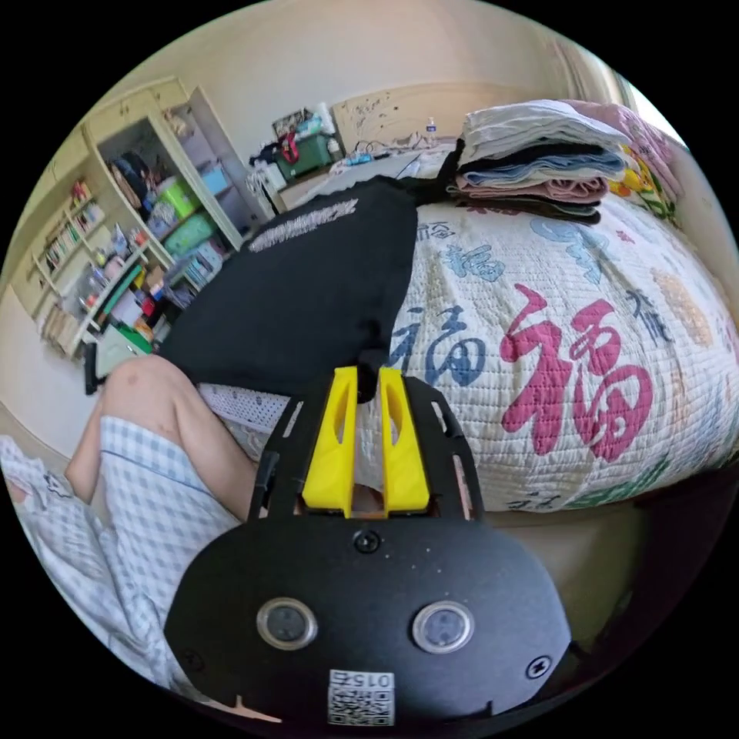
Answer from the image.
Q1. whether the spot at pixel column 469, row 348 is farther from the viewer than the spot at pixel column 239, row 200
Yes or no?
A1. No.

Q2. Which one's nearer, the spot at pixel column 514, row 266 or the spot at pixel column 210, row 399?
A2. The spot at pixel column 514, row 266.

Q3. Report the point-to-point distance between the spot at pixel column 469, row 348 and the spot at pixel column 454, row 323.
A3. ~3.1 cm.

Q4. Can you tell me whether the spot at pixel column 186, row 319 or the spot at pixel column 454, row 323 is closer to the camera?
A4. The spot at pixel column 454, row 323.

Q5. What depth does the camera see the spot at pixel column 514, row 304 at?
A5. ~18.3 cm.

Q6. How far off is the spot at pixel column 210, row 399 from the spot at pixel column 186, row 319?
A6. ~29.1 cm.

